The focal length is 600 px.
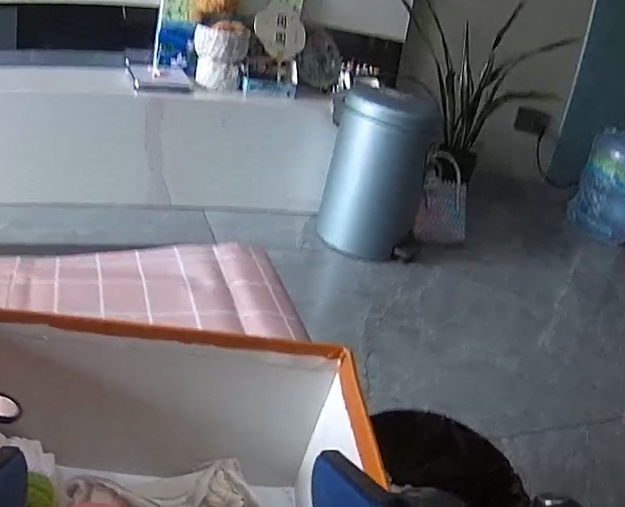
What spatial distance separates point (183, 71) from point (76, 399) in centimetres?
140.4

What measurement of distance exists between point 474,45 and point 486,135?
345 mm

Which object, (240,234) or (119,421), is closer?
(119,421)

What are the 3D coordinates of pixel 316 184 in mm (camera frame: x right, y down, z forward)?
(15, -185, 1639)

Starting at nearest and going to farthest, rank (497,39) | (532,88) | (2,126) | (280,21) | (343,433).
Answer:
(343,433) < (2,126) < (280,21) < (497,39) < (532,88)

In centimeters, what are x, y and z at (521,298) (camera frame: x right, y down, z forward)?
(57.2, 10.7, 158.3)

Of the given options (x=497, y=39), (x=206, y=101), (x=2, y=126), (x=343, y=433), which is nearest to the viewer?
(x=343, y=433)

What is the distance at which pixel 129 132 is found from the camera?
1387 mm

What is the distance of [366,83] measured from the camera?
1.524 metres

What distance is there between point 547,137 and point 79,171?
1.665 metres

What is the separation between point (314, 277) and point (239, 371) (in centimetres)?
111.5

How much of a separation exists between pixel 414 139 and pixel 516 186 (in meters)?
0.994

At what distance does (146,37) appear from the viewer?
153.1 centimetres

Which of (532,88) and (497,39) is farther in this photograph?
(532,88)

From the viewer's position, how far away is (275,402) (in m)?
0.309

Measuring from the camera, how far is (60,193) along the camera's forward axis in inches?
55.10

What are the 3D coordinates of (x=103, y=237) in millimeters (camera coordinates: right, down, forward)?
(-479, -42, 1350)

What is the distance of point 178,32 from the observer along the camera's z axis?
4.975 ft

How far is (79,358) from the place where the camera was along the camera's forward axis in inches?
10.92

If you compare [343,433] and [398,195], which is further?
[398,195]

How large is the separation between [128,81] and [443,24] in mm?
988

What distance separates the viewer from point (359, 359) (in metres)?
1.189

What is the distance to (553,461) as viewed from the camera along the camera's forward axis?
1.060 meters
